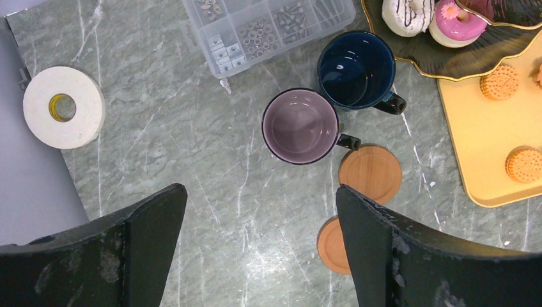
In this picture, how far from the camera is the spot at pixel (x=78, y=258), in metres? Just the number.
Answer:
0.066
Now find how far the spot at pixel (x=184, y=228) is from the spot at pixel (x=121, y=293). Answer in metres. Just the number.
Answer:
0.354
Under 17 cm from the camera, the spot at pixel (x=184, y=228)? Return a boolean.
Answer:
False
